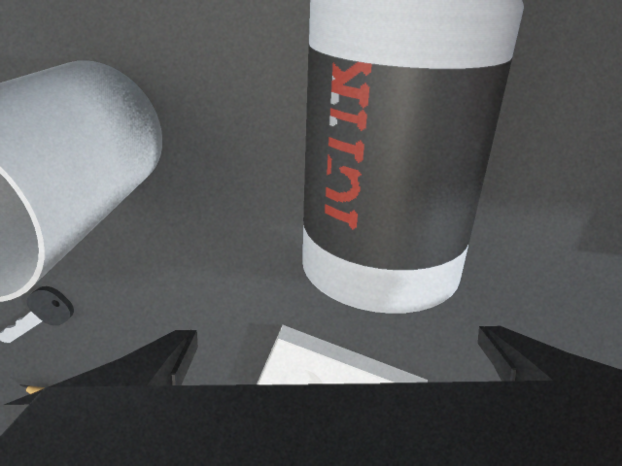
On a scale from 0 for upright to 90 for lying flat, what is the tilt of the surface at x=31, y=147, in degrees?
1
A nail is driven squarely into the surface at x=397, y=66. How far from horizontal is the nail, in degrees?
82
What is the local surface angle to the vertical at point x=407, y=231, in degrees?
77
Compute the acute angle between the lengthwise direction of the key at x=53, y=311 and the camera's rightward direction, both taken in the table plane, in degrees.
36
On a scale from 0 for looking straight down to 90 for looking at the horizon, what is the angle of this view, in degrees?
31
